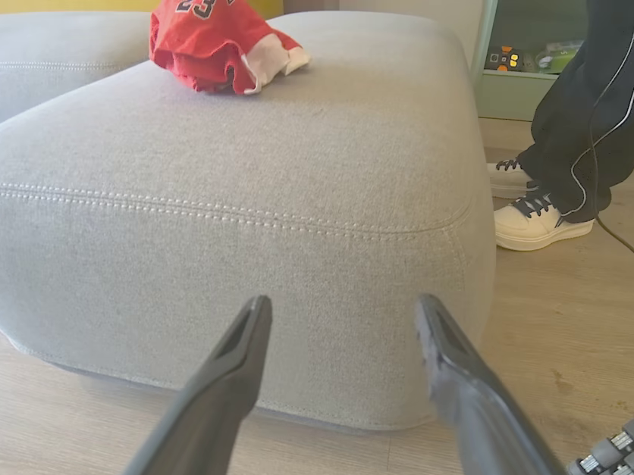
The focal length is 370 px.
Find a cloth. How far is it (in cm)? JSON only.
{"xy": [220, 48], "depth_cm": 34.6}
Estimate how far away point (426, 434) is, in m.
0.494
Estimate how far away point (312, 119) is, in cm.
34.9
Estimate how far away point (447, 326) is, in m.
0.089
